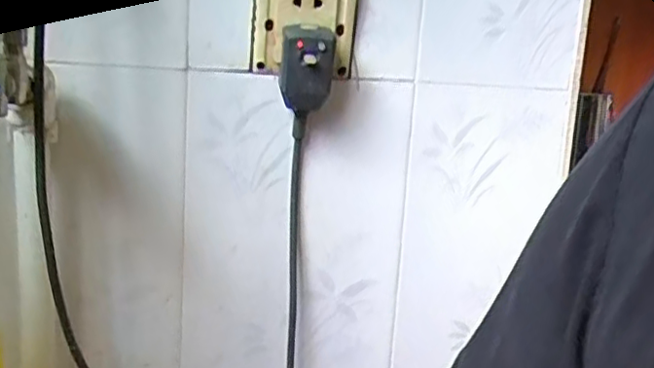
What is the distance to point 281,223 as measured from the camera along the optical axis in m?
0.592

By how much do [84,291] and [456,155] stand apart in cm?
34.9

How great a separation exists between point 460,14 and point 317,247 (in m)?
0.243

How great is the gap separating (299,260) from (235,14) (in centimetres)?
22.2

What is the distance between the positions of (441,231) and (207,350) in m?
0.241

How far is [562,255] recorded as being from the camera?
0.261 meters

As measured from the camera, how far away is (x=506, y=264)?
2.097ft

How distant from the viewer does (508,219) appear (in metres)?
0.629

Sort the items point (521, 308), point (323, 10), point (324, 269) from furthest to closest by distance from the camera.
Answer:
point (324, 269), point (323, 10), point (521, 308)

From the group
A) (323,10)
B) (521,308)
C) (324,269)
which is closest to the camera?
(521,308)

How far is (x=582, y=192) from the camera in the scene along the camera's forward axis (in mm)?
265

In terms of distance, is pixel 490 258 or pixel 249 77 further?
pixel 490 258

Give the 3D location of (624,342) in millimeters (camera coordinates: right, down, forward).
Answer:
(100, 53, 223)

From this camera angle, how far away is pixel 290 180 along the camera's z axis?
583 mm

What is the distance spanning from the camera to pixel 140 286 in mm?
571

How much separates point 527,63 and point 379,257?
0.739ft

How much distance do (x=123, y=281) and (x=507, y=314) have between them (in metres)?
0.369

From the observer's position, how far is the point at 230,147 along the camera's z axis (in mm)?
554

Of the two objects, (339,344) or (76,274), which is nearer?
(76,274)

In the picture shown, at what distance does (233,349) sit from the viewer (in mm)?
608

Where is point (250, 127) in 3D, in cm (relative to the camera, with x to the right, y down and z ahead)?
(-6.5, -4.8, 55.9)

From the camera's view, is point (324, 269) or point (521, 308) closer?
point (521, 308)

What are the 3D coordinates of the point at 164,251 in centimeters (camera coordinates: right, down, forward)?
(-13.7, 5.7, 55.8)
